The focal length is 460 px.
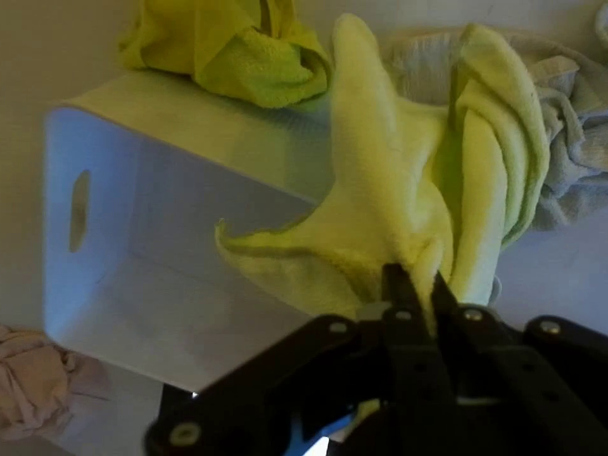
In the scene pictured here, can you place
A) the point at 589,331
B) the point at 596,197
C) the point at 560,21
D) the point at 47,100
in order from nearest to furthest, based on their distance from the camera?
the point at 589,331 → the point at 560,21 → the point at 596,197 → the point at 47,100

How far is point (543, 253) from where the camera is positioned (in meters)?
0.531

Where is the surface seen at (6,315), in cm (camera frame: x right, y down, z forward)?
(-48.3, 14.2, 78.1)

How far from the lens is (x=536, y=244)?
526mm

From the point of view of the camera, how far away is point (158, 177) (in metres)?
0.561

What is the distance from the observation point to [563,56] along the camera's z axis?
16.00 inches

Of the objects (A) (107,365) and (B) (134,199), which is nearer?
(B) (134,199)

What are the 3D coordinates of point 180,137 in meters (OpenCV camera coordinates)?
(-0.097, -0.072, 0.373)

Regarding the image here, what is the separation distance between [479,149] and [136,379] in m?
0.762

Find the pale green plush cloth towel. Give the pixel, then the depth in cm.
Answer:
(389, 190), 16.5 cm

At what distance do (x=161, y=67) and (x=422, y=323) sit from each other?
1.308 feet

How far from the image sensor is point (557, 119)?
1.344ft

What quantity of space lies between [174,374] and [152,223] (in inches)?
7.36

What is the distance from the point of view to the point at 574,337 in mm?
112

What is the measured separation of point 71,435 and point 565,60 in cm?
98.7

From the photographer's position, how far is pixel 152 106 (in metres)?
0.399

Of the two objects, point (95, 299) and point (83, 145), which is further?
point (95, 299)

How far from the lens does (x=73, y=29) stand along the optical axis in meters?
0.489
